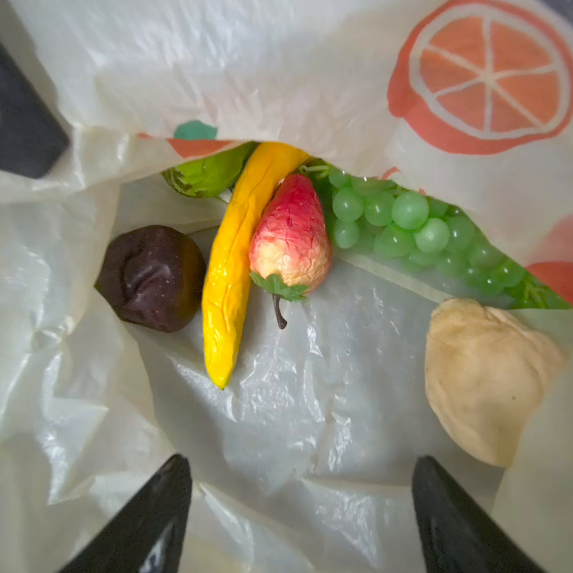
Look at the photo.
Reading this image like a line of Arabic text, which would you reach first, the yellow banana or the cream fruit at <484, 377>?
the cream fruit

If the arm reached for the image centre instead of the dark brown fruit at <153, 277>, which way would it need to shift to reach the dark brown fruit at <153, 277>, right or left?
left

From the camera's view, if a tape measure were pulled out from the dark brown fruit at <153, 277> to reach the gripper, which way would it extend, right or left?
right

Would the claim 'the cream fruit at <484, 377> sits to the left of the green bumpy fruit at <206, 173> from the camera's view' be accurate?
no

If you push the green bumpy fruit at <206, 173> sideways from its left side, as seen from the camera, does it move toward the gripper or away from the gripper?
toward the gripper

